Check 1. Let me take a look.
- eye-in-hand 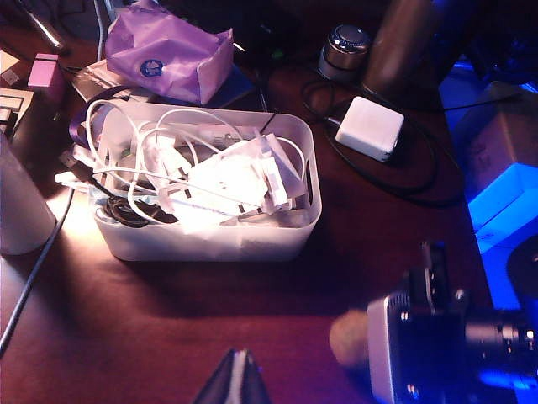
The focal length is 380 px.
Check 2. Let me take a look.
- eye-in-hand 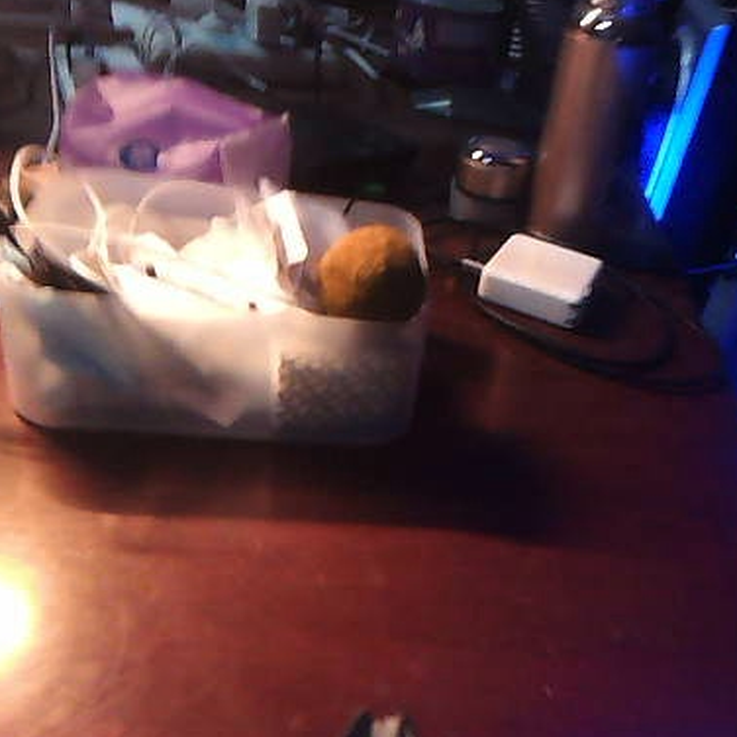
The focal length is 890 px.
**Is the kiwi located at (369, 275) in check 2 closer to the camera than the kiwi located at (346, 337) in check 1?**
No

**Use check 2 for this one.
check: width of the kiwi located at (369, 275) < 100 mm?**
Yes

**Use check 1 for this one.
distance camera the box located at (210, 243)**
Approx. 388 mm

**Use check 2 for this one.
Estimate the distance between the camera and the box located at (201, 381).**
Approx. 472 mm

